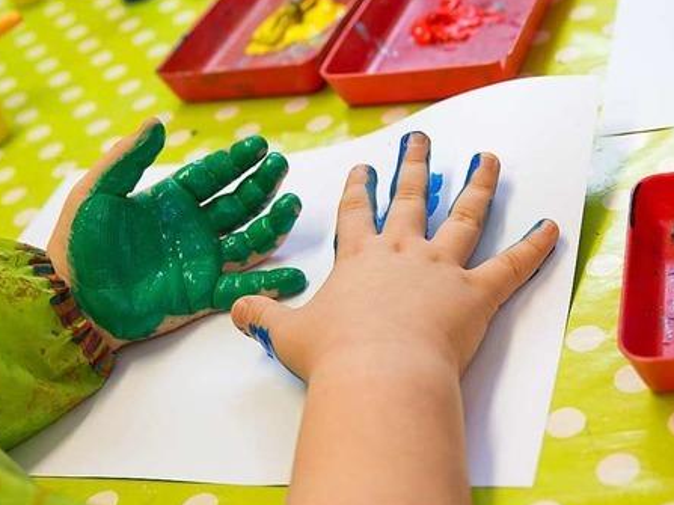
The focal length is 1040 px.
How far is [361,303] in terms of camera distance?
52 centimetres

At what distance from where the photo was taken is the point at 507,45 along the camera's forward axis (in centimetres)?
77

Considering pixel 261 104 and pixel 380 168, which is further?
pixel 261 104

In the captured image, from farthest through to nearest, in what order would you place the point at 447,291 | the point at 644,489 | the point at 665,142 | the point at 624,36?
the point at 624,36 → the point at 665,142 → the point at 447,291 → the point at 644,489

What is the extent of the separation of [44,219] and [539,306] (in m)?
0.40

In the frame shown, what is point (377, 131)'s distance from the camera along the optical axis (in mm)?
730

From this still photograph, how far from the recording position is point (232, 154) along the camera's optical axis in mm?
639

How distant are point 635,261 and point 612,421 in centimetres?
9

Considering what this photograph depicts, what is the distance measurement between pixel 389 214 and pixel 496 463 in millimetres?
167

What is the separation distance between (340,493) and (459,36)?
46 centimetres

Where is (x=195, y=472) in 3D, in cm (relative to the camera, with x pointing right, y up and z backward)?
(-7, -11, -54)

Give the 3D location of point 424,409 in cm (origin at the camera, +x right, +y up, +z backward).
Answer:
(4, -7, -46)

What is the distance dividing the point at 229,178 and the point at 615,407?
0.93 ft

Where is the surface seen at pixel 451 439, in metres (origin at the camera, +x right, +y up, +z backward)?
(0.05, -0.08, -0.46)

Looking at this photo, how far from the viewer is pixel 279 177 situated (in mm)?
654

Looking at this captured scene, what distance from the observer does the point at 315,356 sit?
1.68ft

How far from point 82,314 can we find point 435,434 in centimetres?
25

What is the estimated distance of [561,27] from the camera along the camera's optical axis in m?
0.78

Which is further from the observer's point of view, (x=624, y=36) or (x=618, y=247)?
(x=624, y=36)

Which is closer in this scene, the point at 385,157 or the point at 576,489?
the point at 576,489

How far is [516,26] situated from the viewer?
792 millimetres

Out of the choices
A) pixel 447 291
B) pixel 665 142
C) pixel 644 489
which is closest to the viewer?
pixel 644 489

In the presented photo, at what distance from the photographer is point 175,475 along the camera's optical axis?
1.77 feet
